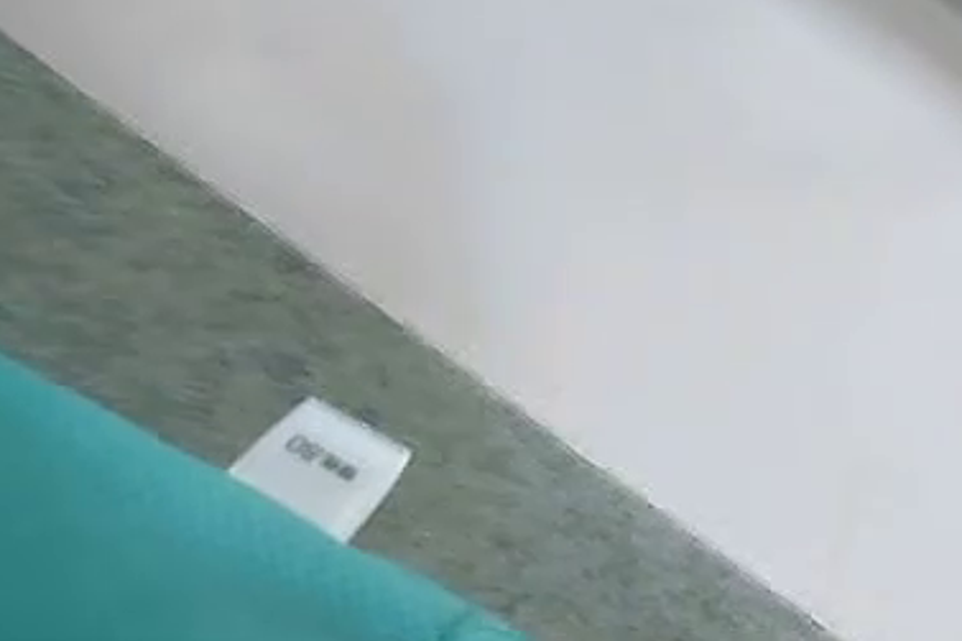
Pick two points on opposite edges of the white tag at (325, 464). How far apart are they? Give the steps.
Physical size ≈ 5.0 cm
Edges: (268, 429), (383, 500)
Size in the image = √((383 − 268)² + (500 − 429)²) = 135 px
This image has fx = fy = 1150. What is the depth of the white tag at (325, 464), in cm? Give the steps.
Depth = focal length × physical size ÷ size in the image = 1150 × 5.0 ÷ 135 = 42.6 cm
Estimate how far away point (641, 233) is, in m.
0.45
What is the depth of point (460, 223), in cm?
47.6
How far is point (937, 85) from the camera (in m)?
0.37
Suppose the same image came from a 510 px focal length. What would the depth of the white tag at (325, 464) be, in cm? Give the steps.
Depth = focal length × physical size ÷ size in the image = 510 × 5.0 ÷ 135 = 18.9 cm
